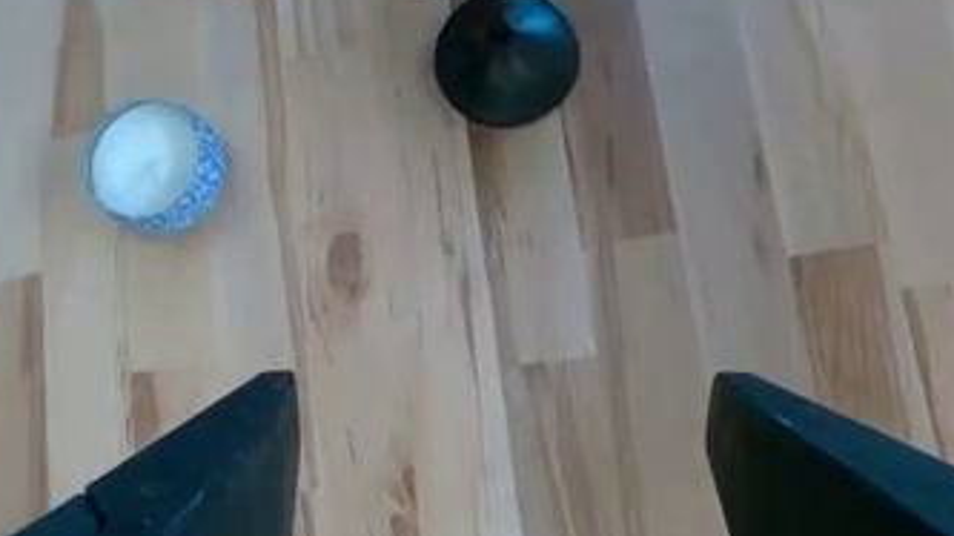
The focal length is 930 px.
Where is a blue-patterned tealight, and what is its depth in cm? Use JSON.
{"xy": [159, 164], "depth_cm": 43.5}
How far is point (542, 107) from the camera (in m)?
0.436
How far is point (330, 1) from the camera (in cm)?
47.1
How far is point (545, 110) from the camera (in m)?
0.437
